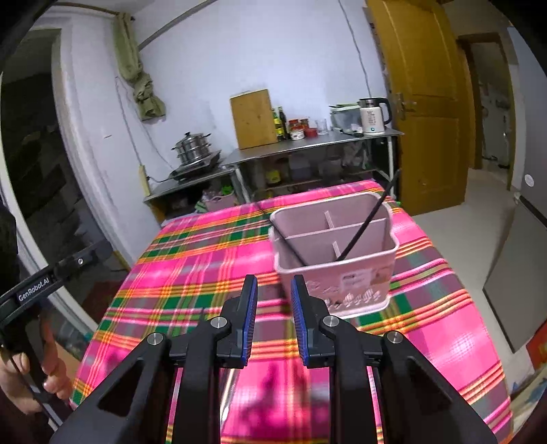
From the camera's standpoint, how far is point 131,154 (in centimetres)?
120.7

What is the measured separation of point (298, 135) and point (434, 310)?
143.8 centimetres

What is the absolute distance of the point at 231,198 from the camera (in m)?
1.366

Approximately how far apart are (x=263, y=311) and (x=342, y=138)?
46.69 inches

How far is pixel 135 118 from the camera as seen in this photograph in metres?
1.212

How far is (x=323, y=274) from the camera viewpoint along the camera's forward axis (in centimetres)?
22.7

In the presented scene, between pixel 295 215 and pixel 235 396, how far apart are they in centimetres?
26.4

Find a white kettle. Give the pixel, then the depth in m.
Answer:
(373, 116), 1.030 m

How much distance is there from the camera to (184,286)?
16.33 inches

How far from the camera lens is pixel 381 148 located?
4.496 feet

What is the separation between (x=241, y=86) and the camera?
1.355m

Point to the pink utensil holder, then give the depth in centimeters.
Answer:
(337, 270), 22.3 centimeters

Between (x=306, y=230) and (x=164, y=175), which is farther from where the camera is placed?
(x=164, y=175)

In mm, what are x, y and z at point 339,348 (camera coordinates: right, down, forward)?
(24, 42, 63)

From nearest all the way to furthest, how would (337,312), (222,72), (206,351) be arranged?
(206,351), (337,312), (222,72)

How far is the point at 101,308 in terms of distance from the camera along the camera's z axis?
1360mm

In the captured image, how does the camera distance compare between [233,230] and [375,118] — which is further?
[375,118]

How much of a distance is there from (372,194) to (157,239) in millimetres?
661

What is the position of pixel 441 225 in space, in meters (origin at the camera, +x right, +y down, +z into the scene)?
(1.349, -0.030, 1.280)
